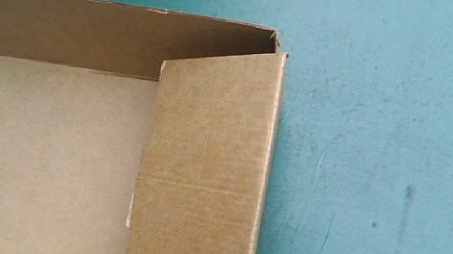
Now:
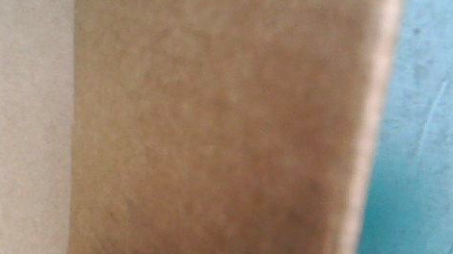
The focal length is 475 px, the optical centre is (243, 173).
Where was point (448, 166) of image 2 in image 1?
[327, 186]
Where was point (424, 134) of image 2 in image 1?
[316, 173]
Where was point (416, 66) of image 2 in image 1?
[312, 147]
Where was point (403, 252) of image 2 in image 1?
[310, 224]
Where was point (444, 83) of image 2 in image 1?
[323, 153]
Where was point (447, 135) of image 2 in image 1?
[325, 173]
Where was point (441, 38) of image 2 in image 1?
[320, 137]
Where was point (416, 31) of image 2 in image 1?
[311, 134]
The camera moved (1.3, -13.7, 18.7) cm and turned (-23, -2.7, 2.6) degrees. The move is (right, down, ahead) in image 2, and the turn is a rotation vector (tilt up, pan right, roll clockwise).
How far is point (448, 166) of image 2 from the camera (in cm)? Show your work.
Same point in image 1: (327, 186)
Lens distortion: small
With the camera's turn undone = (327, 186) rotated by (23, 2.7, -2.6) degrees = (354, -19)
Parallax in y = -19 − 166 = -185 px
Pixels from centre = -19 − 173 = -192 px
Depth = (focal length × move down − pixels from centre × move ahead) ÷ parallax = (475 × (-13.7) − (-192) × 18.7) ÷ (-185) = (-6507.5 − (-3590.4)) ÷ (-185) = -2917.1 ÷ (-185) = 15.8 cm
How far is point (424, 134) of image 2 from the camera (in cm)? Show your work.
Same point in image 1: (316, 173)
Lens distortion: small
With the camera's turn undone = (316, 173) rotated by (23, 2.7, -2.6) degrees = (342, -34)
Parallax in y = -34 − 134 = -168 px
Pixels from centre = -34 − 173 = -207 px
Depth = (focal length × move down − pixels from centre × move ahead) ÷ parallax = (475 × (-13.7) − (-207) × 18.7) ÷ (-168) = (-6507.5 − (-3870.9)) ÷ (-168) = -2636.6 ÷ (-168) = 15.7 cm
